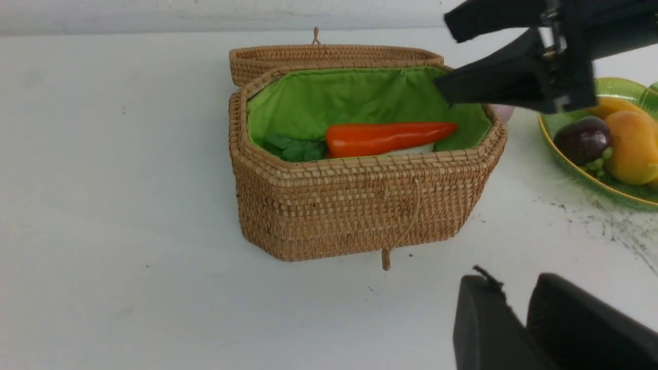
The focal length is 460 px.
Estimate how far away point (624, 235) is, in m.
0.539
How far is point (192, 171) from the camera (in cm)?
55.5
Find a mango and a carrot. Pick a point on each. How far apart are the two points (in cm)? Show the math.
Mango: pixel (631, 165), depth ≈ 55.5 cm
Carrot: pixel (352, 139), depth ≈ 49.2 cm
Difference in the image plane ≈ 33.5 cm
Depth difference = 55.5 - 49.2 = 6.3 cm
Total distance = √(difference in the image plane² + depth difference²) = √(33.5² + 6.3²) = 34.1 cm
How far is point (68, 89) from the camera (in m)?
0.645
